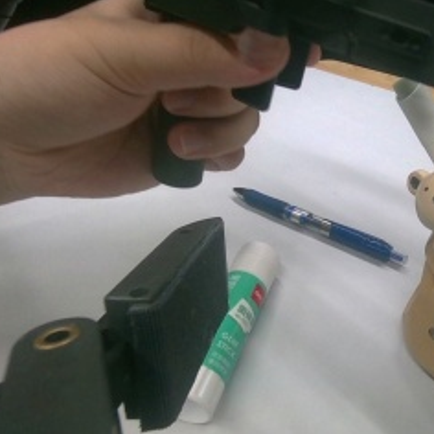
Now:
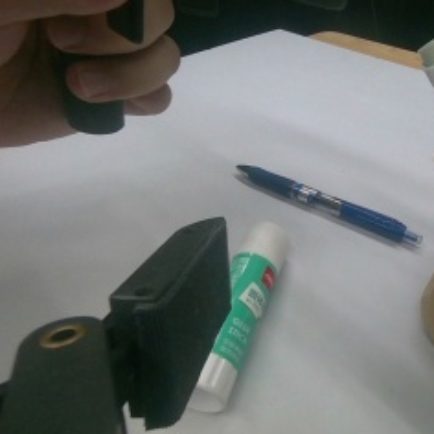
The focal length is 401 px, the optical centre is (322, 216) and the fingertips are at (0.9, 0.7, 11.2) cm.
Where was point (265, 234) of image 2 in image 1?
[257, 253]
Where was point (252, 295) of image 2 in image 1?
[242, 311]
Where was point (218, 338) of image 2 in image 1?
[207, 351]
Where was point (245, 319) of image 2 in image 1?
[234, 333]
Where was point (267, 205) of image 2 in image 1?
[261, 226]
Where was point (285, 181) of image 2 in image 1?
[279, 203]
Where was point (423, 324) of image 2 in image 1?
[403, 339]
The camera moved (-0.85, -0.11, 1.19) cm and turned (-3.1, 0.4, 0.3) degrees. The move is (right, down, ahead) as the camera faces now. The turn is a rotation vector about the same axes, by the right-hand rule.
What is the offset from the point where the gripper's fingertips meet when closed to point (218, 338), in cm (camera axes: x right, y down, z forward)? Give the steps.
Match in image 1: (207, 351)
Lens distortion: small, but there's too little parallax to triangulate reliably
Estimated depth ≈ 16.8 cm
Right of the camera = (x − centre x) × depth ÷ focal length = (218 − 322) × 16.8 ÷ 401 = -4.4 cm
Down from the camera = (y − centre y) × depth ÷ focal length = (338 − 216) × 16.8 ÷ 401 = 5.1 cm
From the fingertips = (right, down, depth) − fingertips = (-4.4, 5.1, 16.8) − (0.9, 0.7, 11.2) = (-5.3, 4.4, 5.6) cm
Between the fingers? no
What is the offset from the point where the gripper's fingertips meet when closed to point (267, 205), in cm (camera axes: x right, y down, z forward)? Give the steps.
Match in image 1: (261, 226)
Lens distortion: small
Without the rotation = (261, 226) rotated by (3.1, -0.4, -0.3) degrees = (258, 205)
Disparity in x = 258 − 267 = -9 px, too small to triangulate
Estimated depth ≈ 27.7 cm
Right of the camera = (x − centre x) × depth ÷ focal length = (267 − 322) × 27.7 ÷ 401 = -3.8 cm
Down from the camera = (y − centre y) × depth ÷ focal length = (205 − 216) × 27.7 ÷ 401 = -0.8 cm
From the fingertips = (right, down, depth) − fingertips = (-3.8, -0.8, 27.7) − (0.9, 0.7, 11.2) = (-4.7, -1.5, 16.5) cm
Between the fingers? no
